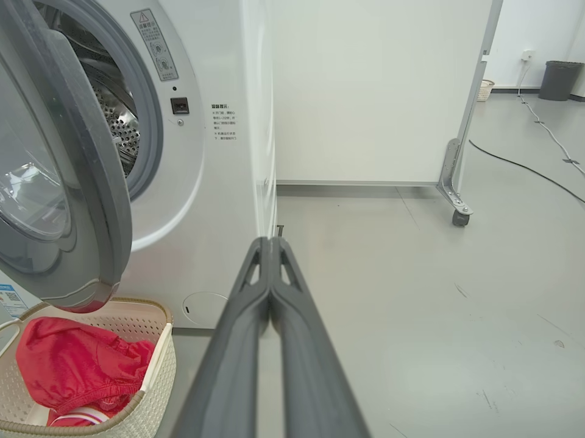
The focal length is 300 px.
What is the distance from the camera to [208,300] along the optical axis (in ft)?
1.786

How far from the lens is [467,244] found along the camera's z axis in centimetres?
93.8

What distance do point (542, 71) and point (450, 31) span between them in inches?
113.82

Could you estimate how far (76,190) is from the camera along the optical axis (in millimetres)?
221

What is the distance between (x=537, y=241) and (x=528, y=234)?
3.9cm

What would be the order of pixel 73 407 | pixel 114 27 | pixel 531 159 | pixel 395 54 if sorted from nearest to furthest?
pixel 114 27
pixel 73 407
pixel 395 54
pixel 531 159

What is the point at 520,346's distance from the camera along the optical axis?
0.626 meters

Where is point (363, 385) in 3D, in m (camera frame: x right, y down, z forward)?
(0.129, 0.307, 0.539)

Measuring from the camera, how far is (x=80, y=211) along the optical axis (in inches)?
9.23

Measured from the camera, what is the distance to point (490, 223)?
3.420 ft

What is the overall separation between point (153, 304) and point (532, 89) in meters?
3.796

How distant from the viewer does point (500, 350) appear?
0.617 m

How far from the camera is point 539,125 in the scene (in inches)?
81.35

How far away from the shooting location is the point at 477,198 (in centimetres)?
119.6

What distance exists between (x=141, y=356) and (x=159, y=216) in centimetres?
23.8

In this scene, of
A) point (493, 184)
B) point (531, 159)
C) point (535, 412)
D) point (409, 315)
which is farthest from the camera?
point (531, 159)

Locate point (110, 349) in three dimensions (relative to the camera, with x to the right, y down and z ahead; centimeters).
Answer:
(-28.9, 20.7, 42.6)

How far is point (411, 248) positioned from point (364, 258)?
0.513ft

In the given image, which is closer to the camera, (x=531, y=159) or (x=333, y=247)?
(x=333, y=247)

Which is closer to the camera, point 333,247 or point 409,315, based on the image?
point 409,315

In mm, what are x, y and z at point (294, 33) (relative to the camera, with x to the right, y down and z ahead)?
(0, -521, 874)

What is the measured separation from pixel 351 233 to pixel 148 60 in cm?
76.0

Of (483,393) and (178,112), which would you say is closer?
(178,112)
